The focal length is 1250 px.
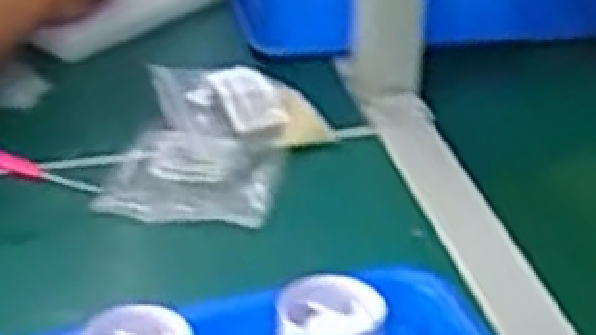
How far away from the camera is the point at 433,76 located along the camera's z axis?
3.185ft

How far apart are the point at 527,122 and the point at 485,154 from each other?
41 mm

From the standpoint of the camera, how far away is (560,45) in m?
0.983

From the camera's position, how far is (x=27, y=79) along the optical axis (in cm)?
97.4

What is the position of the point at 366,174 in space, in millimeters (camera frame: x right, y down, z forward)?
(46, 5, 849)

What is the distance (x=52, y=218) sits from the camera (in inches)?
31.38

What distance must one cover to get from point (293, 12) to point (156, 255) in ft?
0.958

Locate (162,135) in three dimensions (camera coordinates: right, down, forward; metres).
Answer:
(-0.091, -0.021, 0.835)

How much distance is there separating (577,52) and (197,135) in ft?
1.051

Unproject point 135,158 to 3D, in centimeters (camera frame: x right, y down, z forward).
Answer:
(-11.0, -0.6, 84.0)

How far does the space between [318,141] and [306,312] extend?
243 mm

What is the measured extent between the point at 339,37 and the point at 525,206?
216 mm

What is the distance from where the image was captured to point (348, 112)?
0.942 metres

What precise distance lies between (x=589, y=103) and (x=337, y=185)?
26.2 centimetres

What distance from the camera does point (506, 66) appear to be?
978mm

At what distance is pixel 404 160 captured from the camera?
2.814ft

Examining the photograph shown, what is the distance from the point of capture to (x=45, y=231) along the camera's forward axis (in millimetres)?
787

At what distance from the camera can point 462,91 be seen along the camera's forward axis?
975 mm
